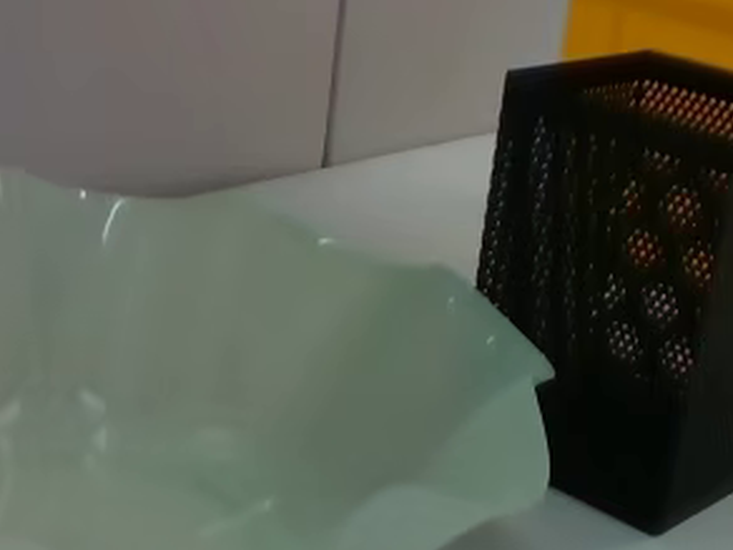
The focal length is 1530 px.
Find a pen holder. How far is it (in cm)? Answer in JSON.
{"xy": [663, 189], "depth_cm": 37.9}
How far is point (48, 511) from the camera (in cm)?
37.6
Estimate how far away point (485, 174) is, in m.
0.699
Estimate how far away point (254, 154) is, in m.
0.641
